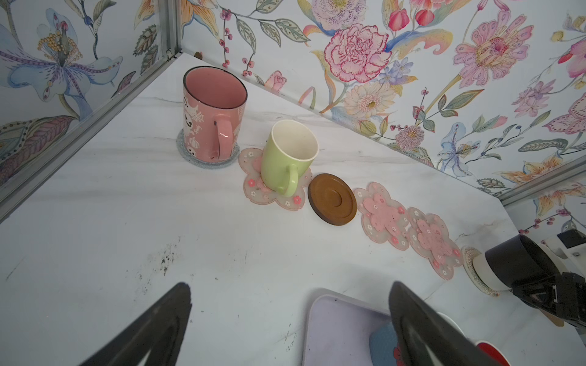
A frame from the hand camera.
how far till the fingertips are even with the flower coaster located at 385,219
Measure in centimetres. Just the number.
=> 30.8
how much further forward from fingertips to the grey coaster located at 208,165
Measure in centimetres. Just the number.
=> 27.0
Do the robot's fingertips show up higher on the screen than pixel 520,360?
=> yes
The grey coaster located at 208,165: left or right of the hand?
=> left
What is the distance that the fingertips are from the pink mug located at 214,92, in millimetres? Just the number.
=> 323
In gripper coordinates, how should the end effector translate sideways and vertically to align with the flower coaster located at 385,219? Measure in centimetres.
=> 21.8 to the right; 19.4 down
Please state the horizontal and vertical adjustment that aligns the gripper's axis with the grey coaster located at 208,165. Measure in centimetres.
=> 13.8 to the left; 5.5 down
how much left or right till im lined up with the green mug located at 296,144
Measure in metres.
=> 0.015 to the right
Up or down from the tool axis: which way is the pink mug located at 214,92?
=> up
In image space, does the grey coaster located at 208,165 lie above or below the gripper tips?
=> above
